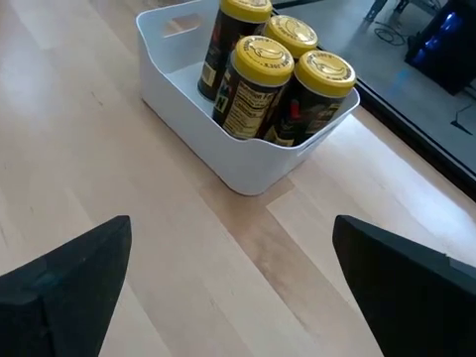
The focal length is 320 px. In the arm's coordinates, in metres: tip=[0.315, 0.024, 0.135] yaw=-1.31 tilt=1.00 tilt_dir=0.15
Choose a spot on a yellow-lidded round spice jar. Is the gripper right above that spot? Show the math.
Yellow-lidded round spice jar: at (259, 70)
Spot straight below the gripper: (184, 326)
Offset right in the image ≈ 0.037 m
Offset up in the image ≈ 0.157 m
Image right, in the arm's axes = (cos(yaw), sin(yaw)) = (cos(-1.31), sin(-1.31)) = (0.258, -0.966)
Image up, in the arm's axes = (-sin(yaw), cos(yaw)) = (0.966, 0.258)
Move = offset right × image right + offset up × image up = 0.037 × (0.258, -0.966) + 0.157 × (0.966, 0.258) = (0.161, 0.005) m
New position = tip + move = (0.315, 0.024) + (0.161, 0.005) = (0.476, 0.029) m
Distance to move = √(0.161² + 0.005²) = 0.161 m
Lined up (within 0.02 m)? 0.161 ≥ 0.02, so no
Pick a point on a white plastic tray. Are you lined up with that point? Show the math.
White plastic tray: at (250, 163)
Spot straight below the gripper: (184, 326)
Offset right in the image ≈ 0.044 m
Offset up in the image ≈ 0.117 m
Image right, in the arm's axes = (cos(yaw), sin(yaw)) = (cos(-1.31), sin(-1.31)) = (0.258, -0.966)
Image up, in the arm's axes = (-sin(yaw), cos(yaw)) = (0.966, 0.258)
Move = offset right × image right + offset up × image up = 0.044 × (0.258, -0.966) + 0.117 × (0.966, 0.258) = (0.124, -0.012) m
New position = tip + move = (0.315, 0.024) + (0.124, -0.012) = (0.439, 0.012) m
Distance to move = √(0.124² + (-0.012)²) = 0.125 m
Lined up (within 0.02 m)? 0.125 ≥ 0.02, so no
